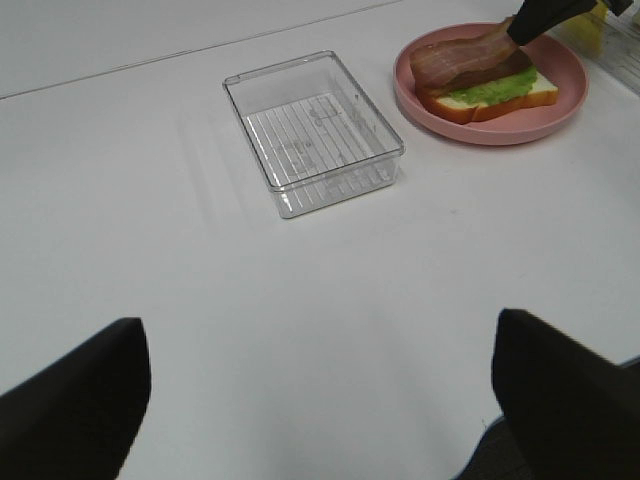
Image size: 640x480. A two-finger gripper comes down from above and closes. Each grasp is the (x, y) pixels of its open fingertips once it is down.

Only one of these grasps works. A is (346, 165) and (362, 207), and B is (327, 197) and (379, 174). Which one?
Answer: A

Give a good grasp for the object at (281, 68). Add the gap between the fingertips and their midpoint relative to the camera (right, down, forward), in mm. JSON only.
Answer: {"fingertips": [[332, 104], [360, 82]], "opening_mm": 50, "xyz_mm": [32, -142, 559]}

